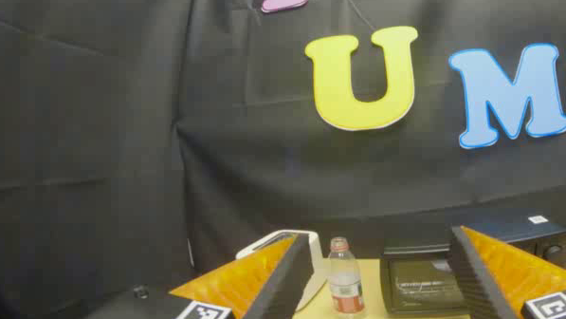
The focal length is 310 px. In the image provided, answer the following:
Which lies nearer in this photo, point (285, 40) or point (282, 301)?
point (282, 301)

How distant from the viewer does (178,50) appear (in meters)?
1.065

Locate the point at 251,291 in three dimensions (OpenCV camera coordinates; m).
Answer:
(-0.016, 0.060, 0.112)

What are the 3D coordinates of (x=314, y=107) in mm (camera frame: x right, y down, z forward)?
(95, -180, 921)

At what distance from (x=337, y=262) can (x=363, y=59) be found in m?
0.672

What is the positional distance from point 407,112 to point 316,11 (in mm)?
497

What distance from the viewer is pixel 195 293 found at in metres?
0.107

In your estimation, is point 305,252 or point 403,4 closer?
point 305,252

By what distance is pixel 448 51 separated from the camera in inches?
29.60

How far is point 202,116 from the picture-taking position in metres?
1.062

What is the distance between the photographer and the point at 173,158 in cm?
102.3

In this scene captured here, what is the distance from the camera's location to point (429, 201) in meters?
0.813

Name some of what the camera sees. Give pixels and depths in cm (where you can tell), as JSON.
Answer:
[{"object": "black electric oven", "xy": [426, 279], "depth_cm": 50.9}, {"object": "water bottle", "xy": [345, 279]}]

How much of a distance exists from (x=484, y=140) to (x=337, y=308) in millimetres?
649

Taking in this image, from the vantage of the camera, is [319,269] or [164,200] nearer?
[319,269]

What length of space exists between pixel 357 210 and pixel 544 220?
546 mm

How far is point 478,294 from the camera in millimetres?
89

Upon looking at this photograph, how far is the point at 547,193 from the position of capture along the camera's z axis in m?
0.654
